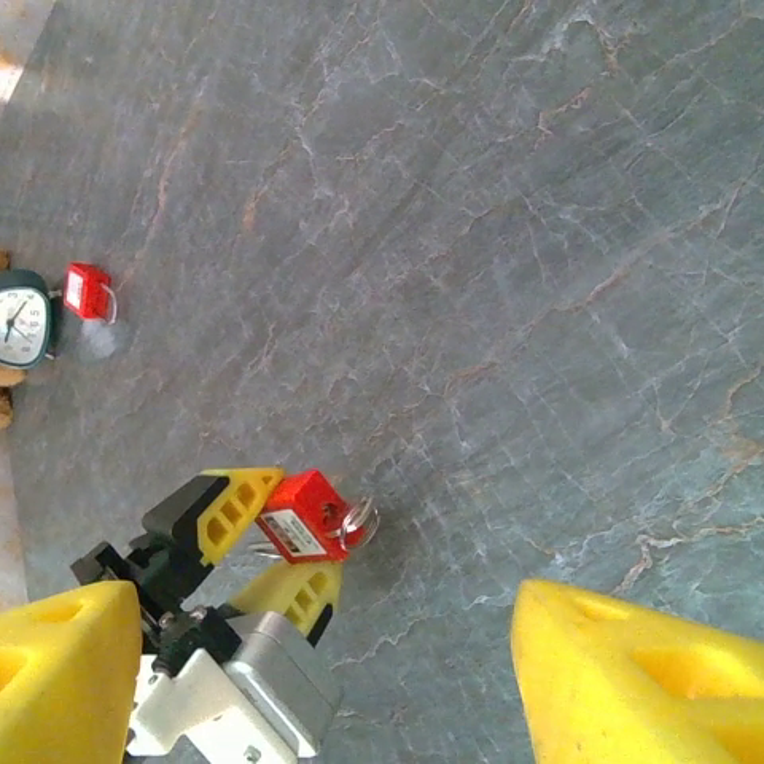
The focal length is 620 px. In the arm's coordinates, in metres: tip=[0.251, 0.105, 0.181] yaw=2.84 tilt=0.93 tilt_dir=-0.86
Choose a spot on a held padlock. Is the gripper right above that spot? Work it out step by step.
Held padlock: at (306, 516)
Where the gripper would land: (708, 478)
Offset right in the image ≈ -0.139 m
Offset up in the image ≈ -0.029 m
Image right, in the arm's axes = (cos(yaw), sin(yaw)) = (cos(2.84), sin(2.84)) = (-0.955, 0.297)
Image up, in the arm's axes = (-sin(yaw), cos(yaw)) = (-0.297, -0.955)
Move = offset right × image right + offset up × image up = -0.139 × (-0.955, 0.297) + (-0.029) × (-0.297, -0.955) = (0.141, -0.014) m
Goal = tip + move = (0.251, 0.105) + (0.141, -0.014) = (0.392, 0.091) m
Distance to move = √(0.141² + (-0.014)²) = 0.142 m
Lined up (within 0.02 m)? 0.142 ≥ 0.02, so no
